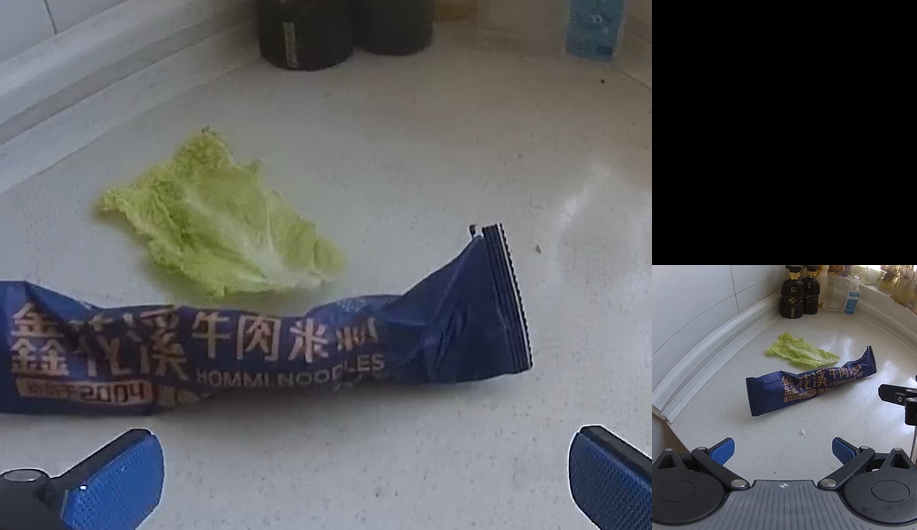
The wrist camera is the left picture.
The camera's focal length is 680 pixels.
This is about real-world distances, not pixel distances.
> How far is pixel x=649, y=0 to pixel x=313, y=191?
Roughly 251 millimetres.
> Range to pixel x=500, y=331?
Roughly 258 millimetres.
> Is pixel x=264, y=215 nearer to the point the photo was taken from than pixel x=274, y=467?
No.
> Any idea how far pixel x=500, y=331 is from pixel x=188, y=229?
Roughly 163 millimetres.
